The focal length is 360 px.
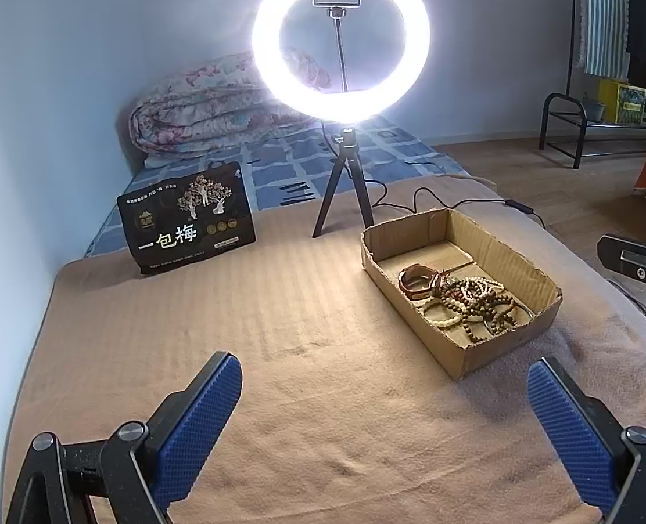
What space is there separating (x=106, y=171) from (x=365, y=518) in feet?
3.70

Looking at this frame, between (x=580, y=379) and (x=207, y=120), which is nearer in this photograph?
(x=580, y=379)

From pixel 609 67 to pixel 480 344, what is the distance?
2.18 meters

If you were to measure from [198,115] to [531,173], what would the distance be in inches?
61.09

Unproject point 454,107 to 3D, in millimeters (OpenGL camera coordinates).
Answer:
(727, 899, -1823)

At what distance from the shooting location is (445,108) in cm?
182.0

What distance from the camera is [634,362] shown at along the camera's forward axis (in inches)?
12.39

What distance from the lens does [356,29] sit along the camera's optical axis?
4.911 feet

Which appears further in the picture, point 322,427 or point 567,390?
point 322,427

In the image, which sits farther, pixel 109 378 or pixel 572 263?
pixel 572 263

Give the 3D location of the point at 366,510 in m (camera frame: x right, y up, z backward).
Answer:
(0.030, -0.228, -0.269)

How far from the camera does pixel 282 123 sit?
49.39 inches

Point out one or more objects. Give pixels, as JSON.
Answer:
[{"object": "bracelets", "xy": [467, 303]}]

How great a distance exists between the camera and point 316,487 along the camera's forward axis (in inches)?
11.64

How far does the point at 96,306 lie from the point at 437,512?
615 millimetres

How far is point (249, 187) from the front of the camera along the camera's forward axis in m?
0.91

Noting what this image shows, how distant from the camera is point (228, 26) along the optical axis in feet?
4.37

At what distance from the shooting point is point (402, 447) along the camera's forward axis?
12.48 inches
